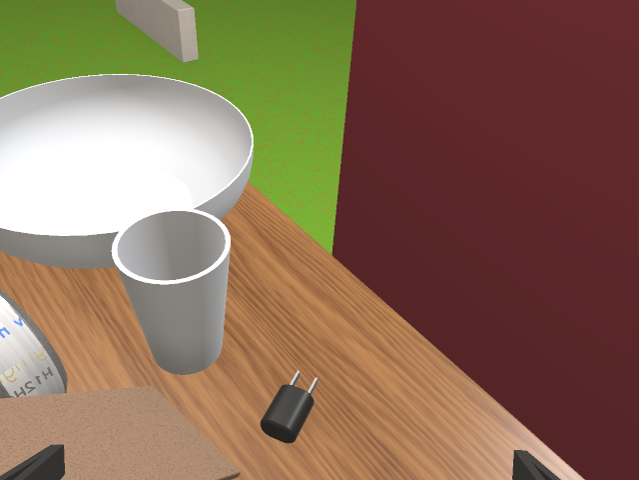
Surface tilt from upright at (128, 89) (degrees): 7 deg
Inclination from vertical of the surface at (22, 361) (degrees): 32 deg
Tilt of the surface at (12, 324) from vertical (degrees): 59 deg
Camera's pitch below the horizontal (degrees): 41 deg
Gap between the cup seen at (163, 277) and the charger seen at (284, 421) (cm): 5.1 cm
